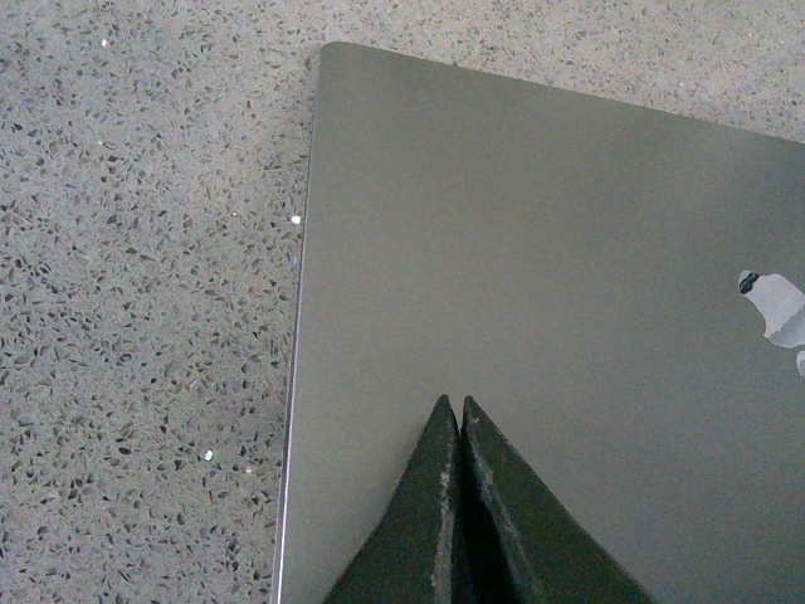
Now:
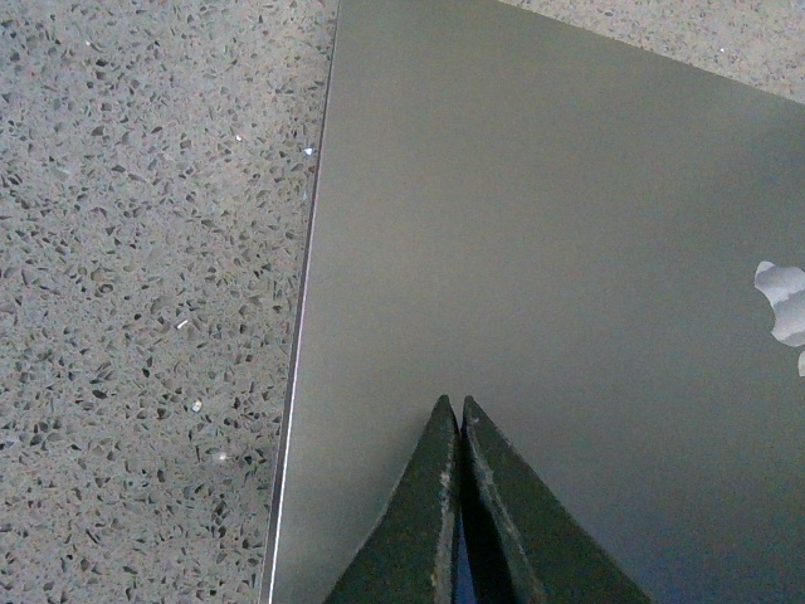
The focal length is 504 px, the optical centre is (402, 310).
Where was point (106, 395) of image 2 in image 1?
[130, 451]
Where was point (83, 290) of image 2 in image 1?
[106, 360]
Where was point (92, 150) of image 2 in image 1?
[108, 236]
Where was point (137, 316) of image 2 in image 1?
[153, 380]
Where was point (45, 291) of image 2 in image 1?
[75, 364]
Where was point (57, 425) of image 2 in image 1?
[90, 480]
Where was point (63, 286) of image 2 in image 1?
[89, 358]
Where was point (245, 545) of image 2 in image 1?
[256, 577]
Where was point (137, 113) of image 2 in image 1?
[145, 200]
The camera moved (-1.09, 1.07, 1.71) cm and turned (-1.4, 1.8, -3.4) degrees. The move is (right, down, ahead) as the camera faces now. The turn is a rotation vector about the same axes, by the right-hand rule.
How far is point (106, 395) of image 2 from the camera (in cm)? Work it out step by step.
Same point in image 1: (130, 451)
Lens distortion: small
Corrected for the turn = (130, 451) rotated by (1.4, -1.8, 3.4) degrees = (103, 423)
Shift in y = 423 - 395 = 28 px
Pixels from centre = 423 - 310 = 113 px
Depth = (focal length · move down - pixels from centre · move ahead) / shift = (504 · 1.07 - 113 · 1.71) / 28 = (539.28 - 193.23) / 28 = 346.05 / 28 = 12.4 cm
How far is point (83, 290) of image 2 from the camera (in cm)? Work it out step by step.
Same point in image 1: (106, 360)
Lens distortion: small
Corrected for the turn = (106, 360) rotated by (1.4, -1.8, 3.4) degrees = (83, 330)
Shift in y = 330 - 290 = 40 px
Pixels from centre = 330 - 310 = 20 px
Depth = (focal length · move down - pixels from centre · move ahead) / shift = (504 · 1.07 - 20 · 1.71) / 40 = (539.28 - 34.2) / 40 = 505.08 / 40 = 12.6 cm
